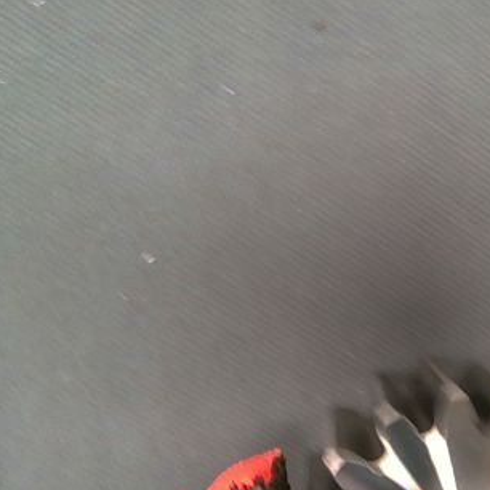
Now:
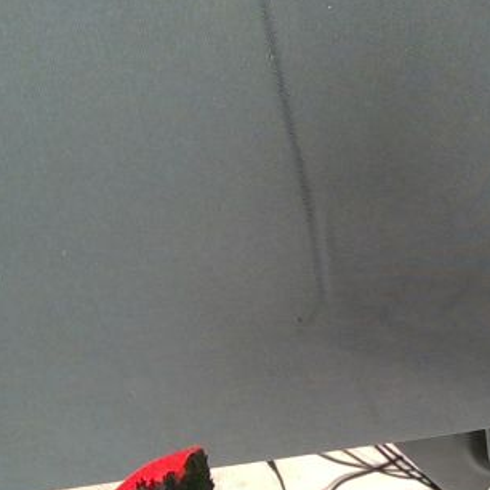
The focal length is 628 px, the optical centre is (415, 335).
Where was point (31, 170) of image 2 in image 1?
out of view
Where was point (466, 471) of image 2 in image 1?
out of view
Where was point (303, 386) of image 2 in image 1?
out of view
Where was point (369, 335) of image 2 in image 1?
out of view
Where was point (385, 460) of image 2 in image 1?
out of view
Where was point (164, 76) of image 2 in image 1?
out of view
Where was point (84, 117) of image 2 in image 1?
out of view
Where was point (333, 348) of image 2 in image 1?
out of view
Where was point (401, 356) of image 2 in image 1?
out of view
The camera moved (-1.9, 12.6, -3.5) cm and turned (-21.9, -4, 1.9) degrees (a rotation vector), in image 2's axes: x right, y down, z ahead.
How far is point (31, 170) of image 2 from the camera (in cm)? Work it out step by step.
Match in image 1: out of view, so can't triangulate
Depth: about 19.9 cm
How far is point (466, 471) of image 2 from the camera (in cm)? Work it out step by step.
Match in image 1: out of view, so can't triangulate
Depth: about 97.1 cm
